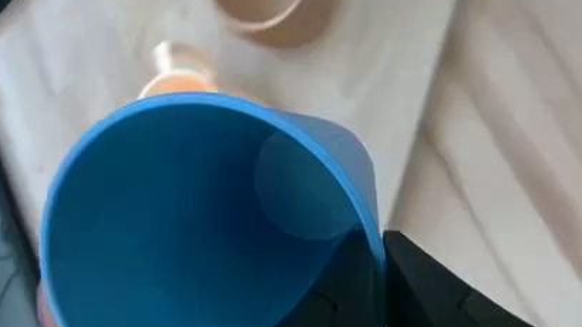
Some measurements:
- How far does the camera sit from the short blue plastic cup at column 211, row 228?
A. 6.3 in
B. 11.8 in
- A. 6.3 in
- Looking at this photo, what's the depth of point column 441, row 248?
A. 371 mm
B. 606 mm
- A. 371 mm
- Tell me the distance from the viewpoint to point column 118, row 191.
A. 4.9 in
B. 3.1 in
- A. 4.9 in
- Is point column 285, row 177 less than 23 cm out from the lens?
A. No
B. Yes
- B. Yes
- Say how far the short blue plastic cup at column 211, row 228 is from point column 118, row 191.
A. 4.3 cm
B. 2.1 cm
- A. 4.3 cm
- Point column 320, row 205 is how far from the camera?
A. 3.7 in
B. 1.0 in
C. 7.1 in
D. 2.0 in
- C. 7.1 in
